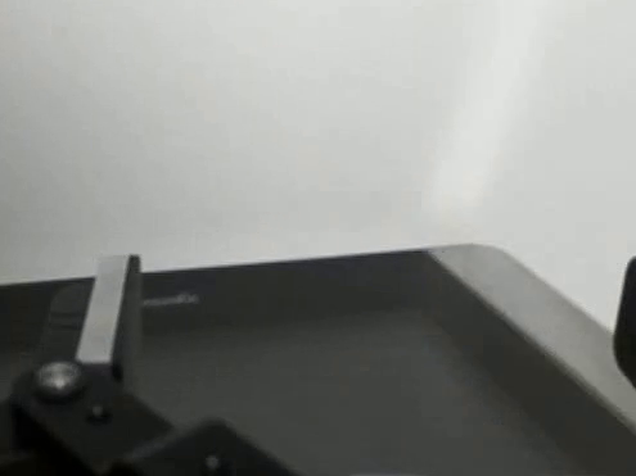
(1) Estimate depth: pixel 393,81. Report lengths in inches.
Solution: About 16.9 inches
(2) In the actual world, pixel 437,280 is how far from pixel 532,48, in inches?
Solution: About 5.0 inches
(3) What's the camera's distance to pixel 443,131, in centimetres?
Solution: About 45.5 centimetres
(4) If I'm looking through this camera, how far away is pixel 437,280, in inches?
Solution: About 18.4 inches
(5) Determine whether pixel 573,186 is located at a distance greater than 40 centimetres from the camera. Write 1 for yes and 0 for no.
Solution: 1
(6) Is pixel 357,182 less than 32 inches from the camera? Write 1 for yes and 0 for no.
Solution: 1
